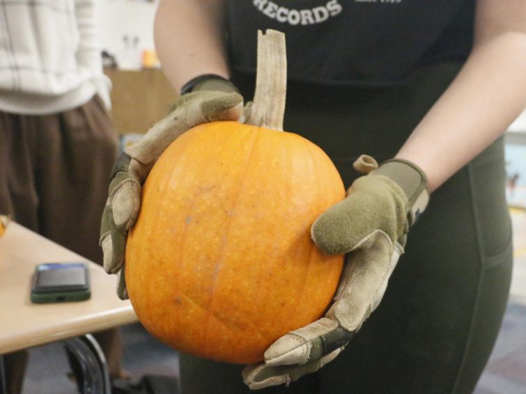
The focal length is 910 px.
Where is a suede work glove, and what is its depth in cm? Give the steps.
Location: (148, 152)
Edges: (102, 265), (216, 75)
Size in pixels = √((216 - 102)² + (265 - 75)²) = 222 px
Physical size ≈ 19.6 cm
Depth = focal length × physical size / size in pixels = 910 × 19.6 / 222 = 80.3 cm
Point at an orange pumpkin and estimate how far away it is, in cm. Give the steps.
Location: (233, 239)
Edges: (195, 355), (283, 97)
Size in pixels = √((283 - 195)² + (355 - 97)²) = 273 px
Physical size ≈ 22.6 cm
Depth = focal length × physical size / size in pixels = 910 × 22.6 / 273 = 75.3 cm
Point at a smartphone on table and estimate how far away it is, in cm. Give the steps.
Location: (60, 283)
Edges: (32, 285), (89, 280)
Size in pixels = √((89 - 32)² + (285 - 280)²) = 57 px
Physical size ≈ 6.8 cm
Depth = focal length × physical size / size in pixels = 910 × 6.8 / 57 = 108.6 cm
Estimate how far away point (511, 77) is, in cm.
86.0
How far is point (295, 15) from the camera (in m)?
0.946
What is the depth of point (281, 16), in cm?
95.1
